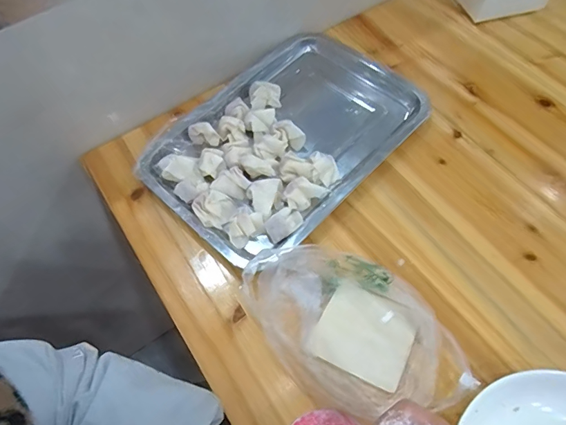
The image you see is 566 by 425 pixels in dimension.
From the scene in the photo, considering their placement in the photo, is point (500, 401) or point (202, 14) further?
point (202, 14)

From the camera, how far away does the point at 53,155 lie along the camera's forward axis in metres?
0.484

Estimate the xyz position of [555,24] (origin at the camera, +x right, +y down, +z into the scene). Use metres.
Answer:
(0.369, -0.254, 0.600)

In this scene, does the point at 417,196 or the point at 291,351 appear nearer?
the point at 291,351

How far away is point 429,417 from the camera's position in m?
0.263

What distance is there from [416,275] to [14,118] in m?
0.428

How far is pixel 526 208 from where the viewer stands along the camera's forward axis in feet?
1.500

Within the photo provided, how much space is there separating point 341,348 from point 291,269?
0.083 metres

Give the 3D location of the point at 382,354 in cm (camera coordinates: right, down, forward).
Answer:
(8.7, 12.5, 38.5)

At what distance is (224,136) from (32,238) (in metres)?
0.291

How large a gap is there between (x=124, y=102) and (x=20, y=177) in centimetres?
14.4

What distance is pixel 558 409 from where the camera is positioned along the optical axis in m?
0.356

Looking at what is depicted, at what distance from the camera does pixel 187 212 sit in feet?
1.457

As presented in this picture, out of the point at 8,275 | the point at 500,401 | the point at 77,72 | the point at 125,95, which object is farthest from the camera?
the point at 8,275

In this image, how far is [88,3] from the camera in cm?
38.2

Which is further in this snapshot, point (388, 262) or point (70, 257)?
point (70, 257)

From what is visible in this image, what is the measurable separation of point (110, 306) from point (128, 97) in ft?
1.468

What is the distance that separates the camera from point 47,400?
0.287m

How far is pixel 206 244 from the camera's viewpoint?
437mm

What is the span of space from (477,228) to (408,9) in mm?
334

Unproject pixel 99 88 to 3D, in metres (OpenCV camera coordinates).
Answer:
(-0.198, -0.133, 0.459)

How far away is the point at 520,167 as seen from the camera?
484 millimetres

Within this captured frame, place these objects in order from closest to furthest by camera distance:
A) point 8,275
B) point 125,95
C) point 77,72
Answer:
point 77,72, point 125,95, point 8,275
